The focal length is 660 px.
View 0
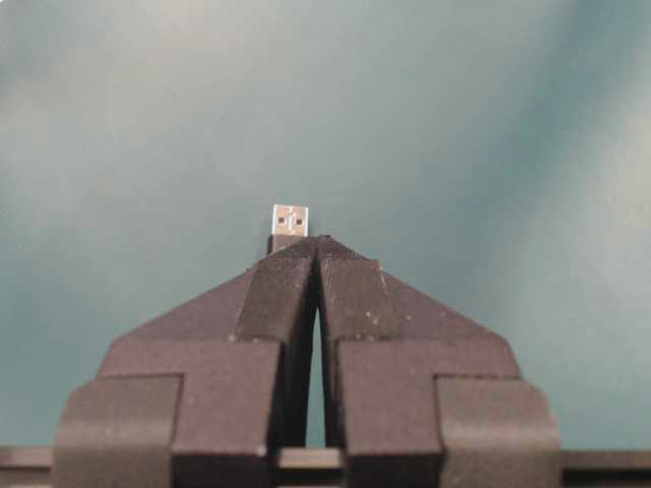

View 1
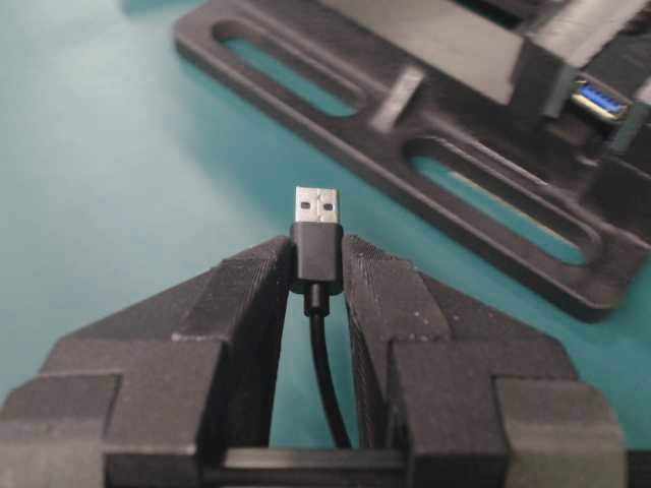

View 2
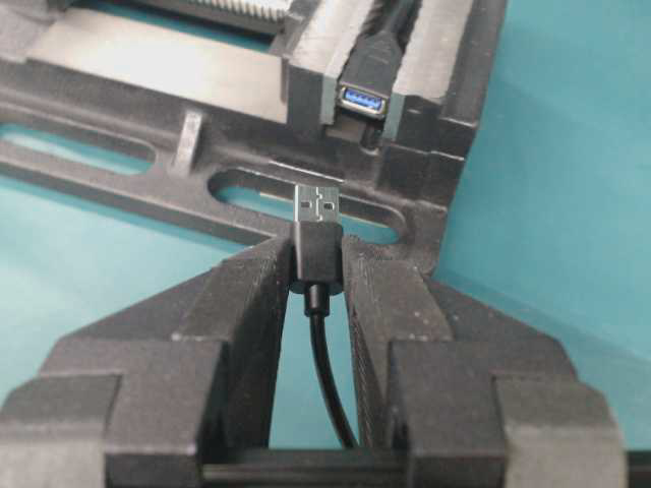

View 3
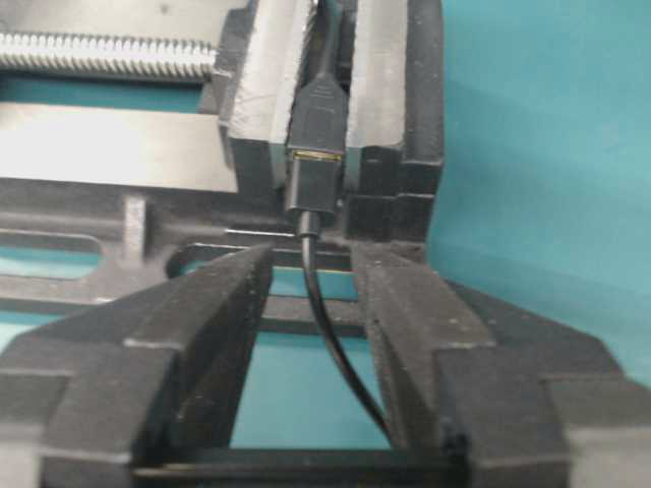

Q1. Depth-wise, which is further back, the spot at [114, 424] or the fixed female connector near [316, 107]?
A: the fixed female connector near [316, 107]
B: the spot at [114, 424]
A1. A

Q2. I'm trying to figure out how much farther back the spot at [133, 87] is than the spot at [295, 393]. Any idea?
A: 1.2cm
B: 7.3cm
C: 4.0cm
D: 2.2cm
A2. B

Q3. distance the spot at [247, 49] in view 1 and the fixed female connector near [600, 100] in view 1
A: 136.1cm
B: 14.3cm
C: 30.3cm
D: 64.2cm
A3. B

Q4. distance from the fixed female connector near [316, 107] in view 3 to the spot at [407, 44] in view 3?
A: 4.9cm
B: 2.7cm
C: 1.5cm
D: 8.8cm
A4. A

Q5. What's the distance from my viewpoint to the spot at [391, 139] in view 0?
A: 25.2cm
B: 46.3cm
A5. A

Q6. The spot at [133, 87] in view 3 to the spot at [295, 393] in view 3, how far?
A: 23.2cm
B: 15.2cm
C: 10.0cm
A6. B

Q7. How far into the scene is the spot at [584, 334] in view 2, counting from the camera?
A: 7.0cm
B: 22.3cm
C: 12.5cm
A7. B

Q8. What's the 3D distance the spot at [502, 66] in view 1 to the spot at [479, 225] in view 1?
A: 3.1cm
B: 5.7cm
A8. B

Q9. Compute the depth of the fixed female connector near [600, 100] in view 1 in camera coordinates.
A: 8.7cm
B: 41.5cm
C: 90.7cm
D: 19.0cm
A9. D

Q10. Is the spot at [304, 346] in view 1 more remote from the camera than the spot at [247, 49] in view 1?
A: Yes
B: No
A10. B

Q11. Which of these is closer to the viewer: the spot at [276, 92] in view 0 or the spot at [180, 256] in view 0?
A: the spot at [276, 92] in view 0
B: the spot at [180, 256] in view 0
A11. B

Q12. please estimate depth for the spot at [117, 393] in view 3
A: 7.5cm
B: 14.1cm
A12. A

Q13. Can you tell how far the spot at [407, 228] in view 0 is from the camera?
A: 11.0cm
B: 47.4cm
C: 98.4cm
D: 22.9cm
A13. D

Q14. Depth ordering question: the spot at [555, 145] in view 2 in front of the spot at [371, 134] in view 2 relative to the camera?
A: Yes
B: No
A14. B

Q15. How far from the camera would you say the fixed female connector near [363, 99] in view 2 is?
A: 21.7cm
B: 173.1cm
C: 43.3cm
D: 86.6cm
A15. A

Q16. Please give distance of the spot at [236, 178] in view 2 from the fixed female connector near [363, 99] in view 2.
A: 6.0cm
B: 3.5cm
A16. A

